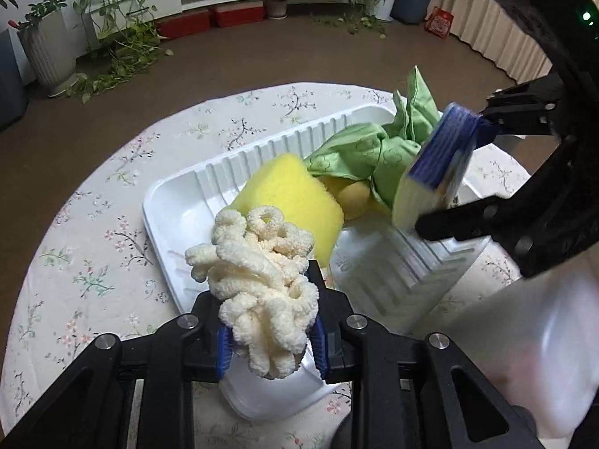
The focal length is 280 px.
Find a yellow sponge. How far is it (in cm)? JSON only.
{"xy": [282, 182], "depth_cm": 16.4}
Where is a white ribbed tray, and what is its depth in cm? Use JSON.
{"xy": [394, 275], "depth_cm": 20.3}
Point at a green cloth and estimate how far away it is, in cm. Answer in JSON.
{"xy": [374, 152], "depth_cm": 19.1}
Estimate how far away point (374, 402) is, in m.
0.045
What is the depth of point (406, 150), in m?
0.188
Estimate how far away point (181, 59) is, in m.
1.309
